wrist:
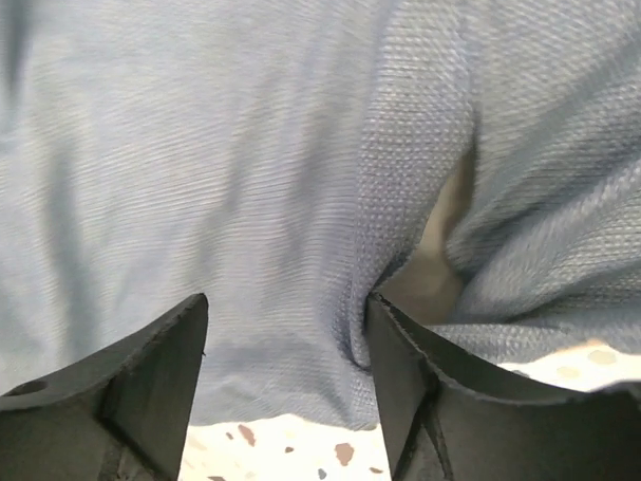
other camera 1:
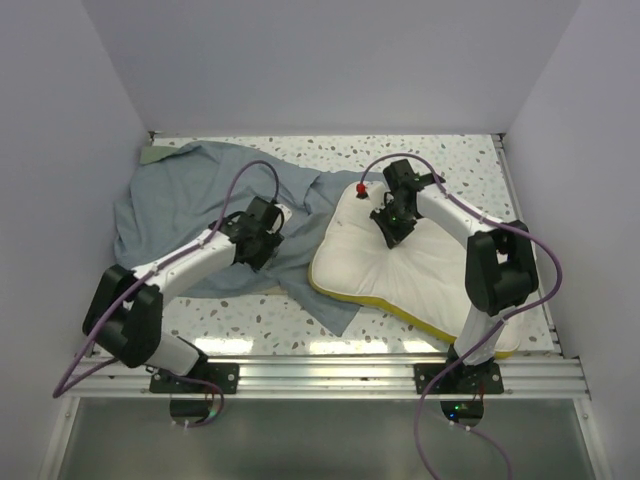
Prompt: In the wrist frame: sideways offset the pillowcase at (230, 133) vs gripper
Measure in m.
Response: left: 0.03

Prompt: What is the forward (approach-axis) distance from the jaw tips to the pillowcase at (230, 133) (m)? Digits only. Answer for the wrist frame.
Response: 0.09

